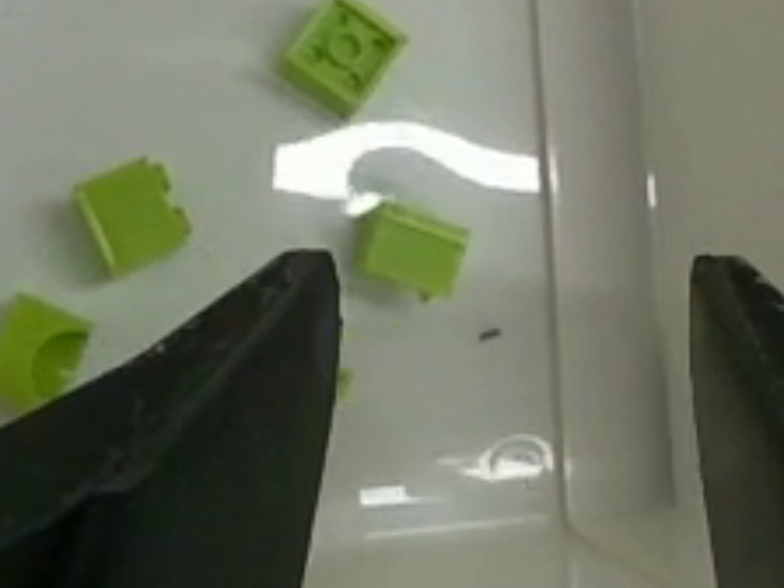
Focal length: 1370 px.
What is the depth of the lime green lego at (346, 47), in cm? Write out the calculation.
Real size ≈ 1.8 cm
Endpoints: (313, 95), (372, 12)
Size in the image = √((372 - 313)² + (95 - 12)²) = 102 px
Depth = focal length × real size / size in the image = 1370 × 1.8 / 102 = 24.2 cm
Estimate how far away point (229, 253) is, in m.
0.238
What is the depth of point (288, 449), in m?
0.122
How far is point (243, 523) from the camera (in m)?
0.106
